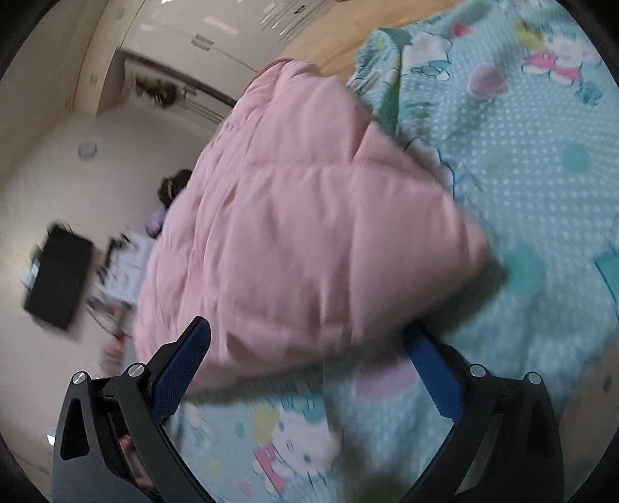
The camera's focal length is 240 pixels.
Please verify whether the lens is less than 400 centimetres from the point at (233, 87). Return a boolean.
true
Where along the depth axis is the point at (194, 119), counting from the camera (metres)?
The depth is 2.593 metres.
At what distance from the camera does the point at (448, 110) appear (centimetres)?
About 10.8 centimetres.
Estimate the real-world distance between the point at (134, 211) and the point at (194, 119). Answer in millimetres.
Roughly 1622 millimetres in a straight line.
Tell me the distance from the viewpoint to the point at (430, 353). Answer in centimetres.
Depth: 7.4 centimetres.
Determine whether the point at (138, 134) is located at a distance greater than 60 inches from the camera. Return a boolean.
true
